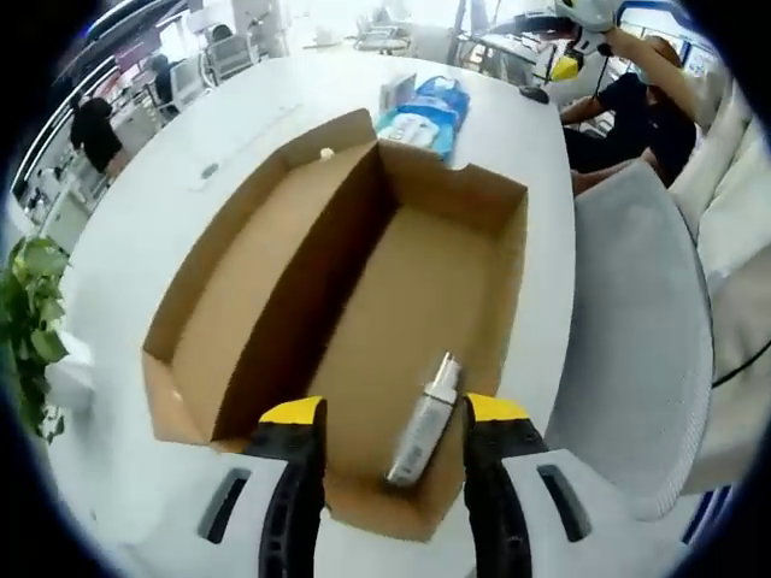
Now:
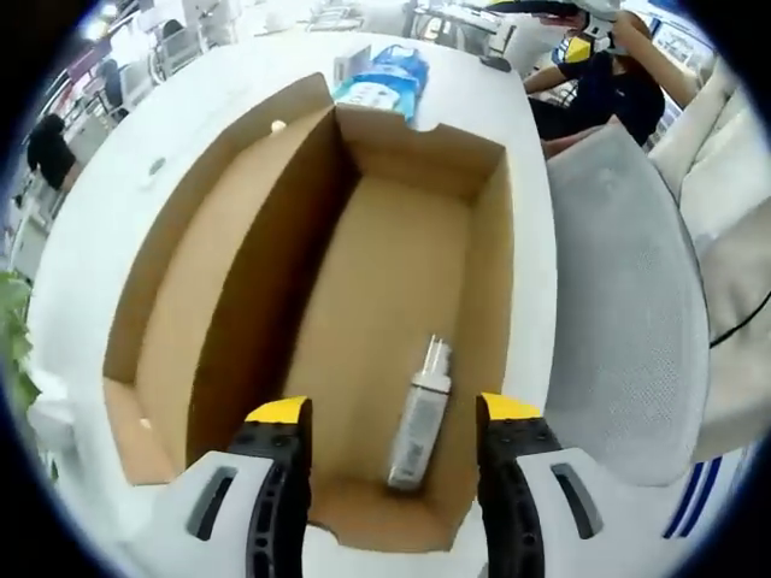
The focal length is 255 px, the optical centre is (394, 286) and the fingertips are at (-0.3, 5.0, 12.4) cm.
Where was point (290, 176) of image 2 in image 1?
[336, 203]
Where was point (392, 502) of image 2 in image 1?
[388, 498]
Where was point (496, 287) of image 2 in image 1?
[504, 315]
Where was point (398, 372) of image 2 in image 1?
[412, 381]
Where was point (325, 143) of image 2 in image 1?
[368, 175]
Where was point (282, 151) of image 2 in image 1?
[330, 180]
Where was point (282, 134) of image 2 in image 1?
[330, 161]
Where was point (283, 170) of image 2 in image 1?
[330, 198]
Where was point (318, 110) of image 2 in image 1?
[363, 143]
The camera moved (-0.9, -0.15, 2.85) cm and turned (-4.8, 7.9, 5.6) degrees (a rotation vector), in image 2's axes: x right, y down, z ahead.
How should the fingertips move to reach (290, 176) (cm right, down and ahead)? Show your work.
Same point in image 1: (336, 203)
Lens distortion: too large to triangulate
Depth by eye ≈ 15.2 cm
Right of the camera ≈ -7.1 cm
Down from the camera ≈ -7.5 cm
From the fingertips = (right, down, depth) - fingertips = (-7.1, -7.5, 15.2) - (-0.3, 5.0, 12.4) = (-6.8, -12.5, 2.8) cm
Would closing now pinch that exact spot? no
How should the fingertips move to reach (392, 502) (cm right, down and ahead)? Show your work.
Same point in image 1: (388, 498)
Lens distortion: too large to triangulate
Depth by eye ≈ 14.3 cm
Right of the camera ≈ -0.2 cm
Down from the camera ≈ 16.6 cm
From the fingertips = (right, down, depth) - fingertips = (-0.2, 16.6, 14.3) - (-0.3, 5.0, 12.4) = (0.1, 11.6, 1.9) cm
Would closing now pinch that exact spot? no
